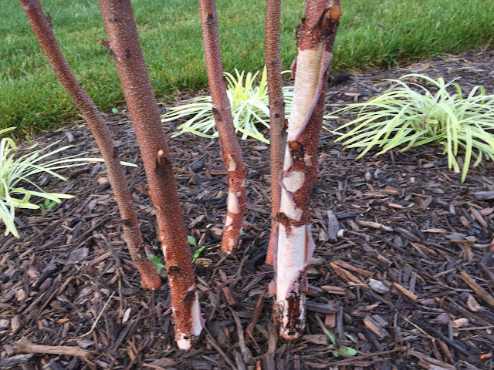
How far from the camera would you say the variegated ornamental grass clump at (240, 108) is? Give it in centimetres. 146.0 centimetres
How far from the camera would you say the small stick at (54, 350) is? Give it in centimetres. 86.6 centimetres
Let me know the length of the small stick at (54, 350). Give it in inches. 4.6 inches
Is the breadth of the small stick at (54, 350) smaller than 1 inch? yes
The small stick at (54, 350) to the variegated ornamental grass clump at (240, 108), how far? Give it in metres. 0.795 metres
